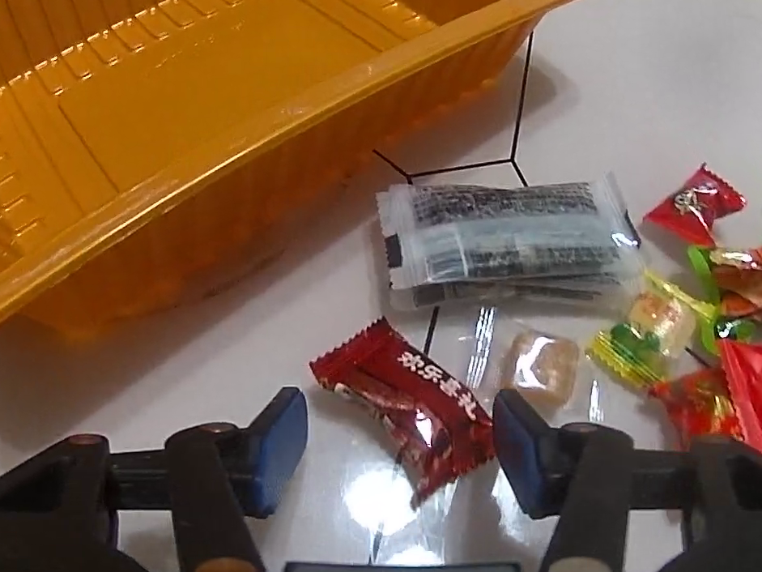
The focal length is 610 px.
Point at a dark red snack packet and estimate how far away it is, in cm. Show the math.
Position in the image: (439, 426)
Endpoints: (355, 336), (462, 474)
Size in pixels = sqrt((462 - 355)^2 + (474 - 336)^2) = 175 px
True size ≈ 5.1 cm
Distance = focal length * true size / size in pixels = 610 * 5.1 / 175 = 17.8 cm
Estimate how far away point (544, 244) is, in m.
0.190
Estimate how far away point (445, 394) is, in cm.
16.9
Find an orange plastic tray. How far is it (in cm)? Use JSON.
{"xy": [115, 93], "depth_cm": 24.6}
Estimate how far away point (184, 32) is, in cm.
27.5
